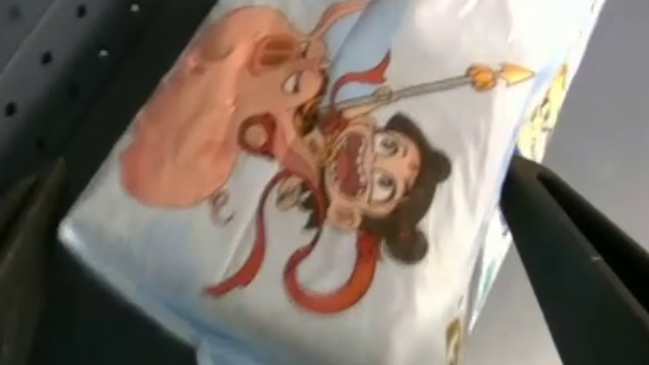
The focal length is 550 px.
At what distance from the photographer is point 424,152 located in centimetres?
10.4

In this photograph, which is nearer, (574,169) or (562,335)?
(562,335)

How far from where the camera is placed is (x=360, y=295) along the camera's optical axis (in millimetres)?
95

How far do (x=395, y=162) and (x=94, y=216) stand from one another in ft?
0.184

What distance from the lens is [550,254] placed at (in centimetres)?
11.0

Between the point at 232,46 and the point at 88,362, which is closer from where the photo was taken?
the point at 232,46

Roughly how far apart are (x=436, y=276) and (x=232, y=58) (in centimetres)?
5.8

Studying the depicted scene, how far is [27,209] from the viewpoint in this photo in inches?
3.88

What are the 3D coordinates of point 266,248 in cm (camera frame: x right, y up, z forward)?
(-1.0, -1.2, 9.8)

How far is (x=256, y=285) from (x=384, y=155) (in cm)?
3.3

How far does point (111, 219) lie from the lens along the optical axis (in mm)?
98

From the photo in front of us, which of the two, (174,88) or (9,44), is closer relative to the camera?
(174,88)

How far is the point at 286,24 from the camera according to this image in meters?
0.118

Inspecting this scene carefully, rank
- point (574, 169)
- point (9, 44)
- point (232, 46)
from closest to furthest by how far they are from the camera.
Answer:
point (232, 46) < point (9, 44) < point (574, 169)

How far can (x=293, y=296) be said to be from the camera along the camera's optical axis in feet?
0.312

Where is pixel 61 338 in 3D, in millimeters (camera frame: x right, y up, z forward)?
(-103, -62, 205)

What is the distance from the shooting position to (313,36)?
11.7 centimetres

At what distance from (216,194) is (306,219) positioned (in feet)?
0.057

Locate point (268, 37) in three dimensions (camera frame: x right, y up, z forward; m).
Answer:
(-0.012, 0.030, 0.116)

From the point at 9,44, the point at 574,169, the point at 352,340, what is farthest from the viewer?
the point at 574,169

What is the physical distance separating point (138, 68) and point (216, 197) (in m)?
0.167

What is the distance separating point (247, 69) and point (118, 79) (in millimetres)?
152

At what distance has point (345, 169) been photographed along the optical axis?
0.102 m
